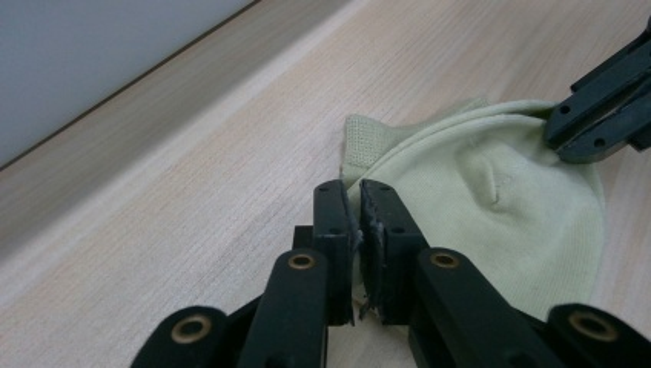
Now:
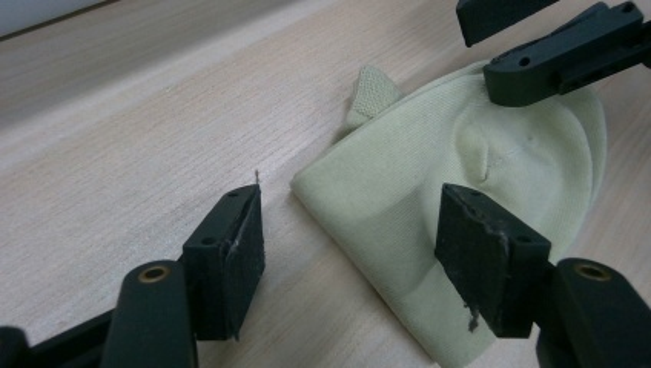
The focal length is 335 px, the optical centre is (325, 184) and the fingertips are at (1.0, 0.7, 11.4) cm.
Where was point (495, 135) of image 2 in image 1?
[498, 153]
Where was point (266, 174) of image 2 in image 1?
[274, 234]
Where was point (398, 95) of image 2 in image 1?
[393, 139]
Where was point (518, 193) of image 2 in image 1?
[534, 209]
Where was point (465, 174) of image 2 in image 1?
[475, 198]
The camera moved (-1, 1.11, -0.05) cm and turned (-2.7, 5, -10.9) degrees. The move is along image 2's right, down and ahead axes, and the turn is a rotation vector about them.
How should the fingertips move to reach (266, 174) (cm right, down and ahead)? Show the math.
In image 1: (274, 234)
Lens distortion: small
Without the rotation = (274, 234) rotated by (2.7, -5, 10.9) degrees = (237, 205)
Parallax in y = 205 - 174 = 31 px
Pixels from centre = 205 - 184 = 21 px
Depth = (focal length * move down - pixels from centre * move ahead) / parallax = (335 * 1.11 - 21 * (-0.05)) / 31 = (371.85 - (-1.05)) / 31 = 372.9 / 31 = 12.0 cm
Right of the camera = (x - centre x) * depth / focal length = (266 - 325) * 12.0 / 335 = -2.1 cm
Down from the camera = (y - centre y) * depth / focal length = (174 - 184) * 12.0 / 335 = -0.4 cm
From the fingertips = (right, down, depth) - fingertips = (-2.1, -0.4, 12.0) - (1.0, 0.7, 11.4) = (-3.1, -1.1, 0.6) cm
Between the fingers? maybe
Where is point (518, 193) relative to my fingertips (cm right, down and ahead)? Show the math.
In image 1: (534, 209)
Lens distortion: small
Without the rotation = (534, 209) rotated by (2.7, -5, 10.9) degrees = (488, 227)
Parallax in y = 227 - 193 = 34 px
Pixels from centre = 227 - 184 = 43 px
Depth = (focal length * move down - pixels from centre * move ahead) / parallax = (335 * 1.11 - 43 * (-0.05)) / 34 = (371.85 - (-2.15)) / 34 = 374 / 34 = 11.0 cm
Right of the camera = (x - centre x) * depth / focal length = (518 - 325) * 11.0 / 335 = 6.3 cm
Down from the camera = (y - centre y) * depth / focal length = (193 - 184) * 11.0 / 335 = 0.3 cm
From the fingertips = (right, down, depth) - fingertips = (6.3, 0.3, 11.0) - (1.0, 0.7, 11.4) = (5.3, -0.4, -0.4) cm
Between the fingers? no
